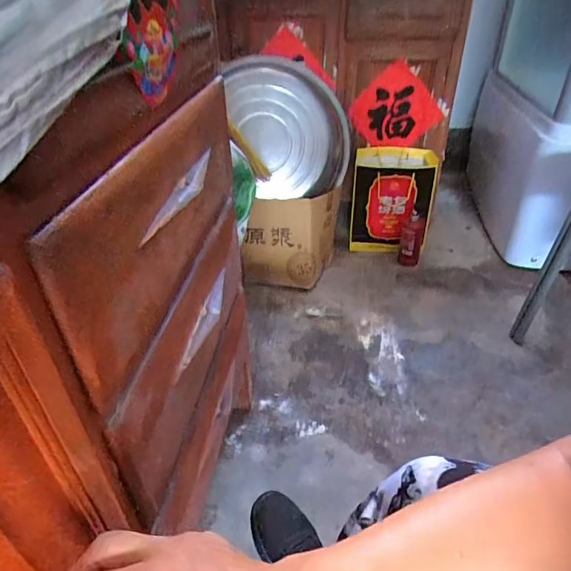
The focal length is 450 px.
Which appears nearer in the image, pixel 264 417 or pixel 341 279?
pixel 264 417

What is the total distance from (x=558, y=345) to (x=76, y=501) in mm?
1198

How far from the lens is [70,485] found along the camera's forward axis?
1.038 feet

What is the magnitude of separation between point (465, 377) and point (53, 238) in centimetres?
105.1

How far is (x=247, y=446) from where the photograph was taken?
0.95 m

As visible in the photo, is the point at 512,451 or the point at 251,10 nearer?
the point at 512,451

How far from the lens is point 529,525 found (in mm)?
292

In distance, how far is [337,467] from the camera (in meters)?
0.91

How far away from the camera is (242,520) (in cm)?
82.7

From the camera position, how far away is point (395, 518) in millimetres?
322

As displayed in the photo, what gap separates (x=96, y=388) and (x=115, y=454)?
0.291 ft

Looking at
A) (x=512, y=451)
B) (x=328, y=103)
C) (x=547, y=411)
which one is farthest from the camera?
(x=328, y=103)

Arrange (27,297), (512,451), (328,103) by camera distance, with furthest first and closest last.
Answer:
1. (328,103)
2. (512,451)
3. (27,297)

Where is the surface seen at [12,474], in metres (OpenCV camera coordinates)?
(-0.161, 0.111, 0.264)

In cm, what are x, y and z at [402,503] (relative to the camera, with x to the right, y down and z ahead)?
(10.0, 18.7, 38.6)

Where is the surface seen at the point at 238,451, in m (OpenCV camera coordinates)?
(-0.099, 0.350, 0.945)

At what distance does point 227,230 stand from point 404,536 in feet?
1.67

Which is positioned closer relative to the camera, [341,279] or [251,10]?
[251,10]

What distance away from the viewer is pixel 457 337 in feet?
4.00

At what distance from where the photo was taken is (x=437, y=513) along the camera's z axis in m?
0.31

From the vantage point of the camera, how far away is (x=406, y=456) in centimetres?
96.0

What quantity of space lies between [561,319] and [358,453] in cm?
70.2

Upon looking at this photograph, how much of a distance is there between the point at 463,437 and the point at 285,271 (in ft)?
2.19
